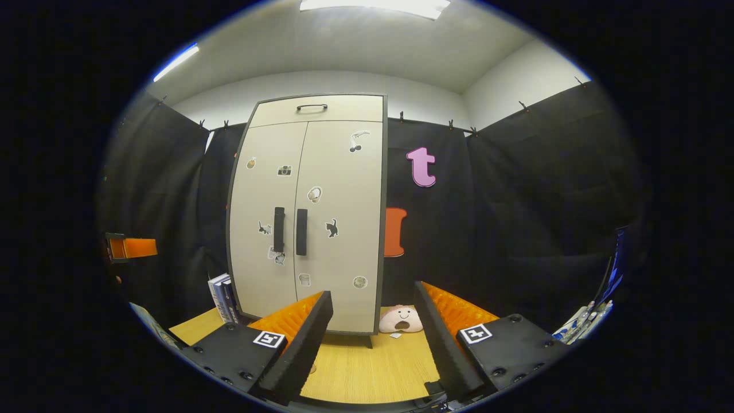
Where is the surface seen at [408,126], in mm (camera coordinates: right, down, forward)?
(296, -691, 1162)

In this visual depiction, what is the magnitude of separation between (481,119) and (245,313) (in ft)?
9.371

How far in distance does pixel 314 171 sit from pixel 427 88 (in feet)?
8.420

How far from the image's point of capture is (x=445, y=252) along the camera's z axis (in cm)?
105.9

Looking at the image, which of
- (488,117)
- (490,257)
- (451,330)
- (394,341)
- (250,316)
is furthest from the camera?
(488,117)

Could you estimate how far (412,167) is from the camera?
1.098 metres

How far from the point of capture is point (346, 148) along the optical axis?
0.555 m

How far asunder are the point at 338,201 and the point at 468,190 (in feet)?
3.239

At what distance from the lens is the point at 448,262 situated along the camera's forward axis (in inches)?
41.37

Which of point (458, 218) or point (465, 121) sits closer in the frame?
point (458, 218)

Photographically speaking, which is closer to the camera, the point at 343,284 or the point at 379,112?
the point at 343,284

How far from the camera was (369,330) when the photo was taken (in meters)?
0.511

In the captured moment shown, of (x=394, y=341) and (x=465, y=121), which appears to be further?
(x=465, y=121)

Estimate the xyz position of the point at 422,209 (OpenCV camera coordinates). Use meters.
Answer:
(0.335, -0.011, 1.078)

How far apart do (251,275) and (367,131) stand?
68.2 centimetres

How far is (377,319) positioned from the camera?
1.695ft

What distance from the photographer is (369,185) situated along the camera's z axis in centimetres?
54.8

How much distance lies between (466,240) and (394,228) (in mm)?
516

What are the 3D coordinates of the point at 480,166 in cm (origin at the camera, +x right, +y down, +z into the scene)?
(82.9, -37.2, 112.3)

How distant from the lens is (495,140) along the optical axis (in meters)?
0.994

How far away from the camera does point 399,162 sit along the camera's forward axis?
1093mm

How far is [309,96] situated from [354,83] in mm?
1871

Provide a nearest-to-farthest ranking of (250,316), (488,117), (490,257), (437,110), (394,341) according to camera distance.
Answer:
(250,316) < (394,341) < (490,257) < (488,117) < (437,110)
